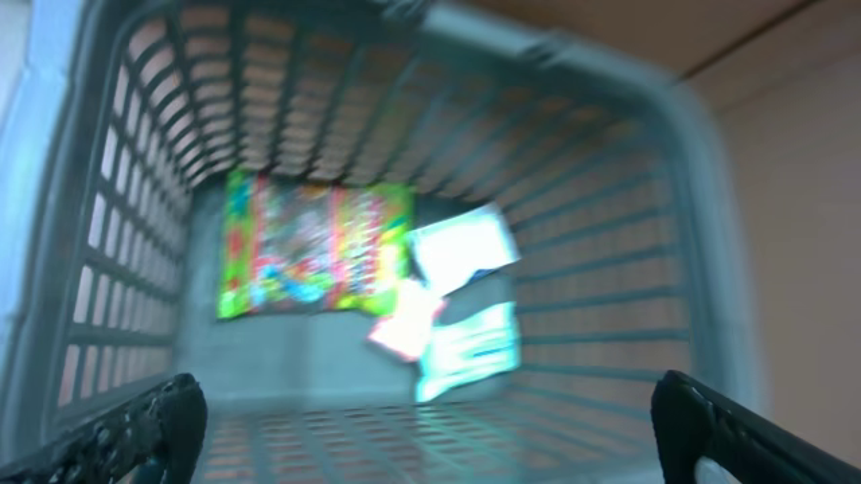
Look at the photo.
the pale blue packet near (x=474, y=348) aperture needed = 6 centimetres
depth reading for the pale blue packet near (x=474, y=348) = 46 centimetres
